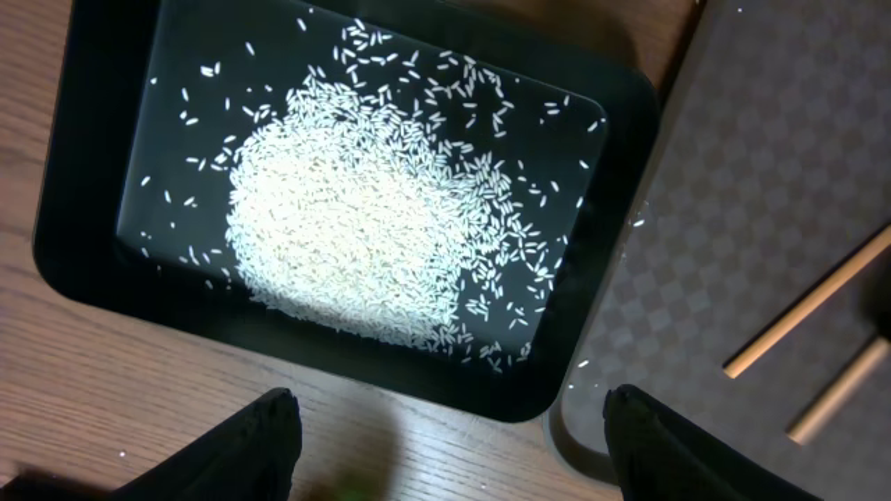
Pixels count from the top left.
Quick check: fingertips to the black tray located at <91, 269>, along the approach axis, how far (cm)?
13.9 cm

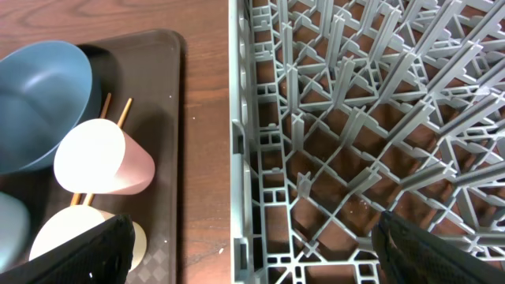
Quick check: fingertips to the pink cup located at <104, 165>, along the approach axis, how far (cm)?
14.1 cm

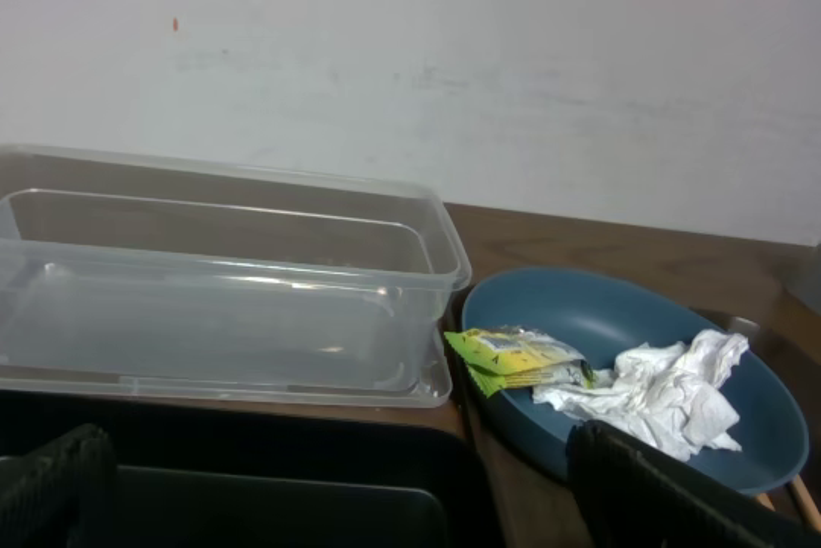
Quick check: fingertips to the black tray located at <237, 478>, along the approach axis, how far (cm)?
12.1 cm

